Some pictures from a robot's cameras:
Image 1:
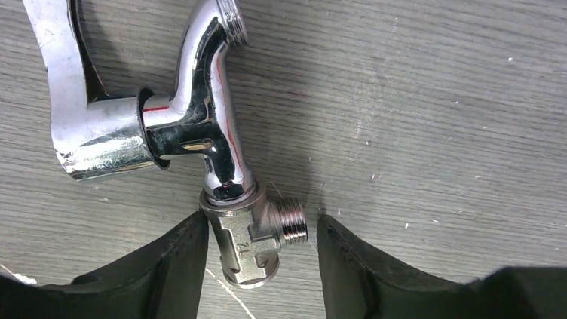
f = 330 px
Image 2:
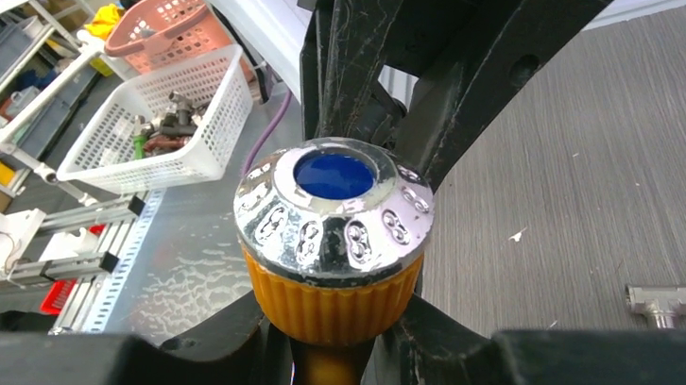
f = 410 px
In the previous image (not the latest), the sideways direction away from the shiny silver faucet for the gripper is right.
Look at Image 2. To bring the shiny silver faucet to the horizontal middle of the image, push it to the left.
